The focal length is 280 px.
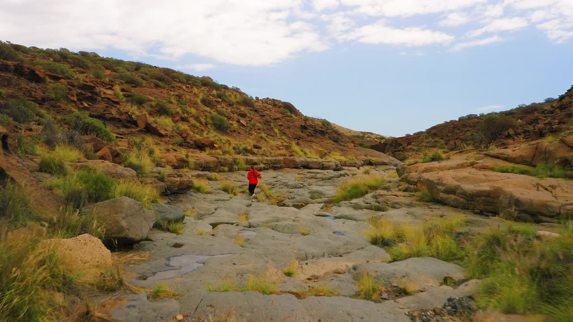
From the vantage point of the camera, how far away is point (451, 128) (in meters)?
38.1

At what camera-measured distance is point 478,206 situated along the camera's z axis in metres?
6.67

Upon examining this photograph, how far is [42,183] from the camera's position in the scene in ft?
17.5

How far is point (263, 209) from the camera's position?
358 inches

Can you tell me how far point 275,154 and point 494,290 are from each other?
63.0ft

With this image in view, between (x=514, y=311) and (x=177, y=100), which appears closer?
(x=514, y=311)

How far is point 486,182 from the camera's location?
7023mm

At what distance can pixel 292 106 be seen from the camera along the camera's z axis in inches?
1432

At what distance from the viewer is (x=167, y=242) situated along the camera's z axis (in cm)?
511

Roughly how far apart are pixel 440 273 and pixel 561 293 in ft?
4.36

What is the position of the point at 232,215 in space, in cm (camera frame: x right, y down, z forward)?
(-158, 158, 824)

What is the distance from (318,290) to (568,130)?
11.0 metres

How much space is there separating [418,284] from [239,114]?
81.2 feet

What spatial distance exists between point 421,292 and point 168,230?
4.89 metres

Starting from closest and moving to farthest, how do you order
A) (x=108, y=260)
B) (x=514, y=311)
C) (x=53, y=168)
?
(x=514, y=311)
(x=108, y=260)
(x=53, y=168)

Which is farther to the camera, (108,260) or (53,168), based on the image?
(53,168)

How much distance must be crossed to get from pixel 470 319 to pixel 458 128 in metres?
40.0

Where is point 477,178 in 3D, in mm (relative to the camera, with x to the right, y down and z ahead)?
(4992, 461, 7383)

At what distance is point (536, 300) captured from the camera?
268 cm

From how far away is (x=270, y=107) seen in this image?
110 ft

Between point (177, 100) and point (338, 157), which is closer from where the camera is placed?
point (177, 100)

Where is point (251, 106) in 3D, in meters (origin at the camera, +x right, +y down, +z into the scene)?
(-3.78, -5.86, 30.48)

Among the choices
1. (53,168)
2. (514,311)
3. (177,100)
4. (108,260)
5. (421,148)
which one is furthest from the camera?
(421,148)
